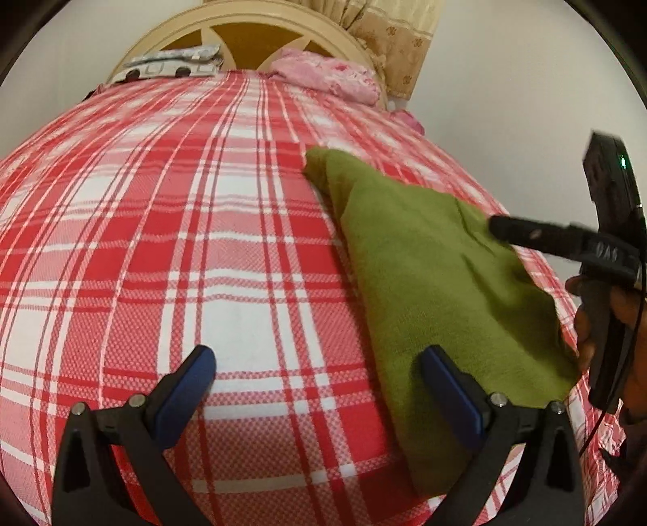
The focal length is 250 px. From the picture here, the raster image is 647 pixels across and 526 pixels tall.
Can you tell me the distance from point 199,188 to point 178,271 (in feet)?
0.334

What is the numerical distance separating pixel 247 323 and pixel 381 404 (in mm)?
88

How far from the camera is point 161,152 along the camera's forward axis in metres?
0.234

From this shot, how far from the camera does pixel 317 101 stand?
0.690m

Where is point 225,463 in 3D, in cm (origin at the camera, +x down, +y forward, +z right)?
(8.4, 8.2, -4.1)

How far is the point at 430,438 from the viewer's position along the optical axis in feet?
0.310

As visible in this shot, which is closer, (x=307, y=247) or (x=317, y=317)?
(x=317, y=317)

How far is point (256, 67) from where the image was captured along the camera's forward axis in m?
1.081

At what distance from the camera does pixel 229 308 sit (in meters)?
0.135

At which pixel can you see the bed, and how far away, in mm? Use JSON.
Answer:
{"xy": [161, 226], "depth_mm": 159}

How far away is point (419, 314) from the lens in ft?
0.428

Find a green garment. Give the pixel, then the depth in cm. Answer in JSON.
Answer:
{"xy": [440, 291], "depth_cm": 13.6}

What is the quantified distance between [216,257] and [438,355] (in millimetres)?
145

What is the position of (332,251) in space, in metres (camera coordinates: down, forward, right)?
(-0.019, 0.192, 0.012)

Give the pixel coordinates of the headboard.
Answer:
[259, 36]

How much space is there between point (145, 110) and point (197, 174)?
393 mm

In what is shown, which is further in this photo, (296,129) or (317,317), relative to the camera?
(296,129)

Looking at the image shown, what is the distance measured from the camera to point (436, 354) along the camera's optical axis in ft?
0.343

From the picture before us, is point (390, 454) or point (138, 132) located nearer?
point (390, 454)

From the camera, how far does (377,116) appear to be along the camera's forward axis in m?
0.834

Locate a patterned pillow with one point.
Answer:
(174, 65)
